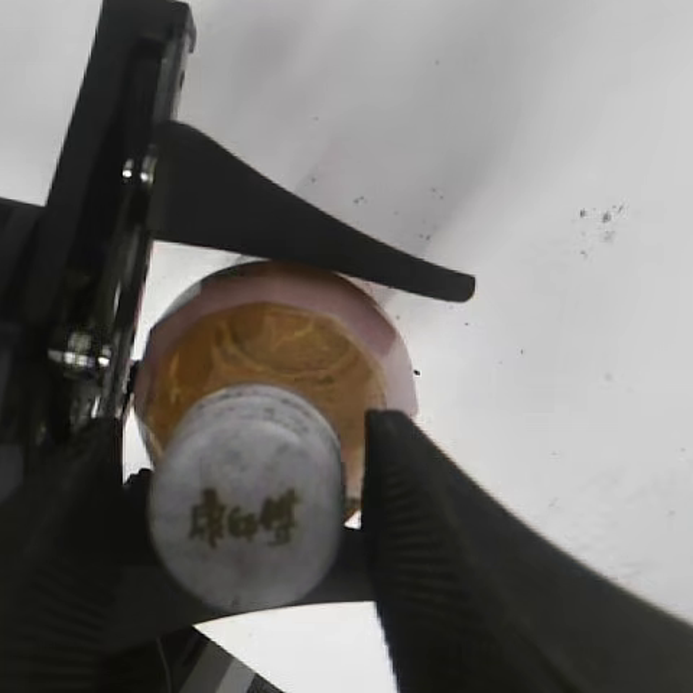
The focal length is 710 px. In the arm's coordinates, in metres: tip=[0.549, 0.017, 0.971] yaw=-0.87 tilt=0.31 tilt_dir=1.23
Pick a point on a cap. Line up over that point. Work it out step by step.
Cap: pixel (246, 514)
Going straight down, the gripper lands at: (244, 468)
Gap right in the picture: about 0.003 m
Gap up in the picture: about 0.002 m
Picture right, in the arm's axes = (cos(yaw), sin(yaw)) = (cos(-0.87), sin(-0.87)) = (0.645, -0.764)
Picture up, in the arm's axes = (-sin(yaw), cos(yaw)) = (0.764, 0.645)
Move = gap right * picture right + gap up * picture up = 0.003 * (0.645, -0.764) + 0.002 * (0.764, 0.645) = (0.003, -0.001) m
Target = tip + move = (0.549, 0.017) + (0.003, -0.001) = (0.552, 0.016) m
Length of the move = sqrt(0.003^2 + (-0.001)^2) = 0.003 m
Lined up already (within 0.02 m)? 0.003 < 0.02, so yes
